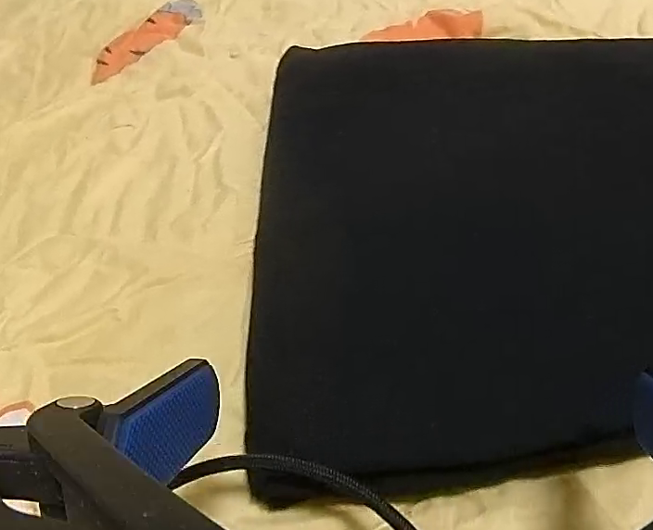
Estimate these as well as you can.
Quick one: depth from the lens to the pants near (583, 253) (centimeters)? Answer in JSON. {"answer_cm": 21.1}
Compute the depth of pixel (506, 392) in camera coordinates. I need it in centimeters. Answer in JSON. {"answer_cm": 18.5}
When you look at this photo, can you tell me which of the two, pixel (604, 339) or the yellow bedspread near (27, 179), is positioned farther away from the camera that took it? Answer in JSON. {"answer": "yellow bedspread near (27, 179)"}
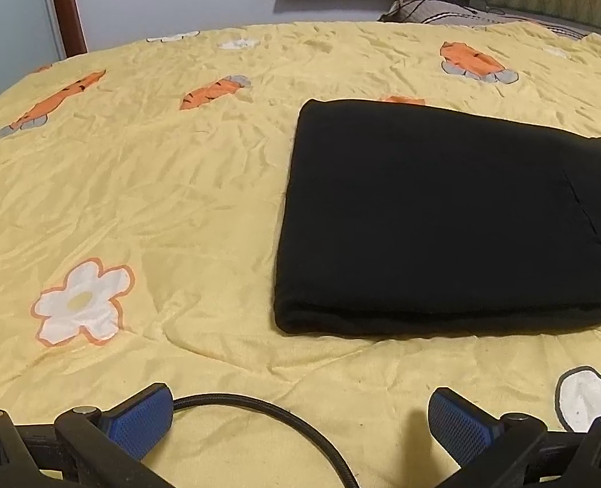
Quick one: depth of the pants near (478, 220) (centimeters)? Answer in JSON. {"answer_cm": 21.5}
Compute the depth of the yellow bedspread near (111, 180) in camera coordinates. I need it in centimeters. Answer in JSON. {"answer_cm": 30.5}
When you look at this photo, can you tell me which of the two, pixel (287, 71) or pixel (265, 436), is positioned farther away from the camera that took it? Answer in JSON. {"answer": "pixel (287, 71)"}
